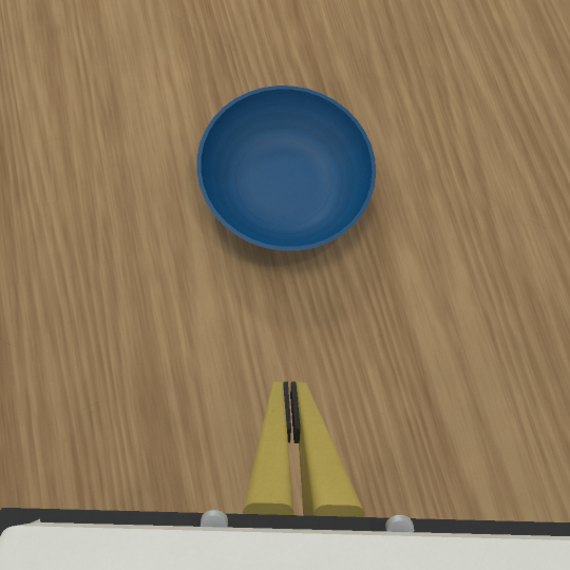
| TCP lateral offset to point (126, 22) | Left: 122 millimetres. |
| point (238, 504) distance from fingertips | 207 millimetres. |
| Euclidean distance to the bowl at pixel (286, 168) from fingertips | 255 millimetres. |
